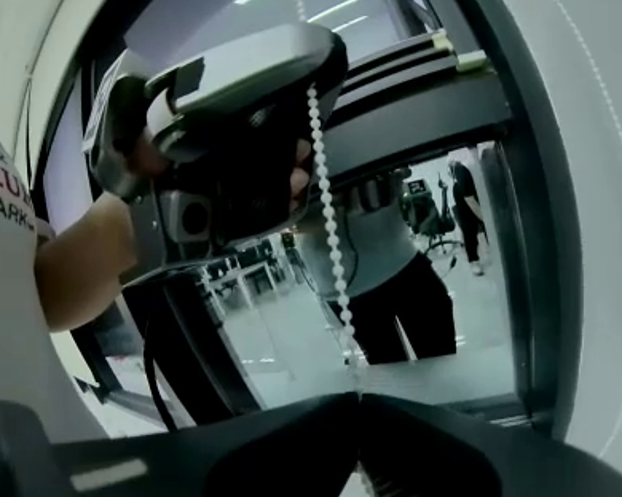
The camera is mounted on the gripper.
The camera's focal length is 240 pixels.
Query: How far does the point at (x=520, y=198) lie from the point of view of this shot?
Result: 25.6 cm
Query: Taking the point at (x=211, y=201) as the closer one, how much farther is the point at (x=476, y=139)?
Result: 10.7 cm
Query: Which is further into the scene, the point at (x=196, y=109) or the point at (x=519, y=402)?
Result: the point at (x=519, y=402)
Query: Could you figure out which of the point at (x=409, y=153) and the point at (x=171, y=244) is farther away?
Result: the point at (x=409, y=153)
